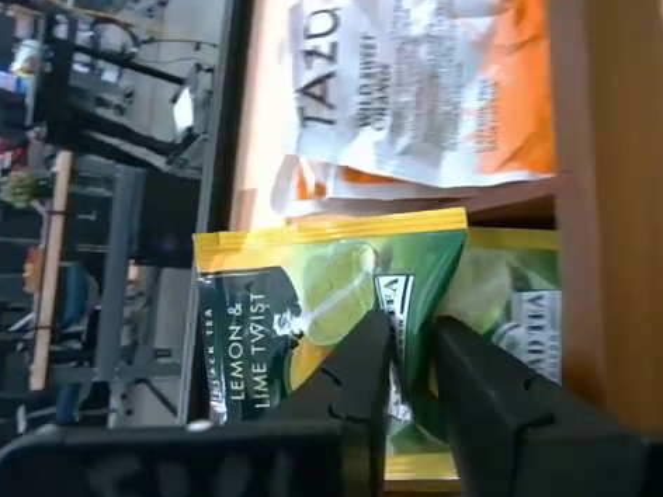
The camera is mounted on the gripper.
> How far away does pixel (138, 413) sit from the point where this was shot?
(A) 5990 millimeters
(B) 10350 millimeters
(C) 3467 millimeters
(C) 3467 millimeters
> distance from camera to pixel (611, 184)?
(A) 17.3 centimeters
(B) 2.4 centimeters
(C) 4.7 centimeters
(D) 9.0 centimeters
(D) 9.0 centimeters
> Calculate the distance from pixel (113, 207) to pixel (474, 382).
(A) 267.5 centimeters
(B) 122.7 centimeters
(A) 267.5 centimeters
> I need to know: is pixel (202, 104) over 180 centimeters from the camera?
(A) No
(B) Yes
(B) Yes
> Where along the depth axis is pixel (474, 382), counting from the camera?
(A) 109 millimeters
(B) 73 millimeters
(B) 73 millimeters
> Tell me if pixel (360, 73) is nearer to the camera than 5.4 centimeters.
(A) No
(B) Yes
(A) No
